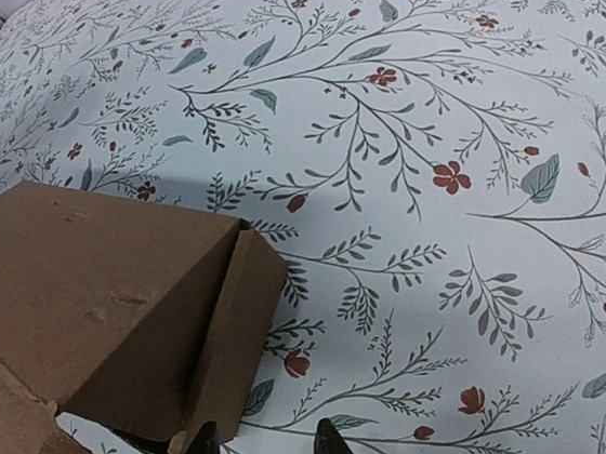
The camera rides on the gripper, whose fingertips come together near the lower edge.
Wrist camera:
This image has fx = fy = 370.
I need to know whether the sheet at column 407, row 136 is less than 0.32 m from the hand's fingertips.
yes
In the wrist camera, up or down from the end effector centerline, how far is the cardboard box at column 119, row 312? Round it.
up by 0.03 m
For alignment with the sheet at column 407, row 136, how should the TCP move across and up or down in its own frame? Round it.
right by 0.08 m, up by 0.06 m
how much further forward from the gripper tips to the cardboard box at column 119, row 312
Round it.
approximately 0.02 m
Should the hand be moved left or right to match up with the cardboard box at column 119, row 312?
left
